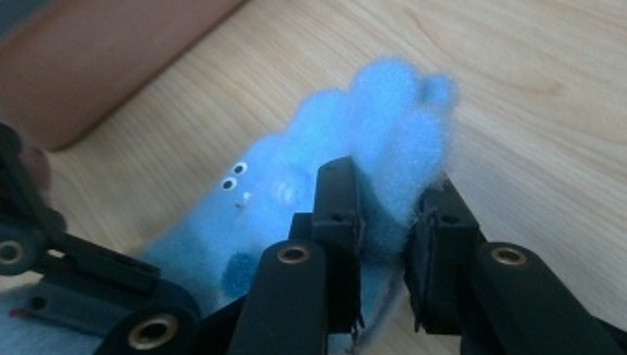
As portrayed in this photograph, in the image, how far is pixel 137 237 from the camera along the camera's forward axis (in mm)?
218

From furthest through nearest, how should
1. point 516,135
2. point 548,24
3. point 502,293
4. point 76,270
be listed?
point 548,24 > point 516,135 > point 76,270 > point 502,293

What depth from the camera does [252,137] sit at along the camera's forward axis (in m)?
0.223

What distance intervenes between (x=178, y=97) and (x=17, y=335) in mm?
192

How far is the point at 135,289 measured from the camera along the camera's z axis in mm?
89

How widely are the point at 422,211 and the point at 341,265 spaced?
0.021 metres

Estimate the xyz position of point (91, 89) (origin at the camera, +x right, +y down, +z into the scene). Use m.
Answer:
(-0.134, -0.053, 0.251)

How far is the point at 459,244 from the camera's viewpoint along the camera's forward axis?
0.238 ft

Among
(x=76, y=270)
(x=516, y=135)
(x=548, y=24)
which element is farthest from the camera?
(x=548, y=24)

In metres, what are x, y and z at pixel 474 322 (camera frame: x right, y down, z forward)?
(0.027, 0.025, 0.067)

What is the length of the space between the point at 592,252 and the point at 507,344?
12.1 cm

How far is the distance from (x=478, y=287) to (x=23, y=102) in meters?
0.258

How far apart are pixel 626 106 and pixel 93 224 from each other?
273 millimetres

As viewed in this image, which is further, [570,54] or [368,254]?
[570,54]

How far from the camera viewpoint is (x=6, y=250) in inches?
3.03

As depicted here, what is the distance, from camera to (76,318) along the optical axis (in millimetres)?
81

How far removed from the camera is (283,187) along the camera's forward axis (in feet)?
0.359

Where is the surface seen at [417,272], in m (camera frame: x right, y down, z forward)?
(0.021, 0.020, 0.082)

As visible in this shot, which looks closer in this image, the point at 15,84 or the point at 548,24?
the point at 548,24

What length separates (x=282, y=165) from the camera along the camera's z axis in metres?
0.115

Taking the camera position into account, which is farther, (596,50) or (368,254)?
(596,50)

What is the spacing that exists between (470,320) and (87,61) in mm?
250

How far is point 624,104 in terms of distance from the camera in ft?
0.545
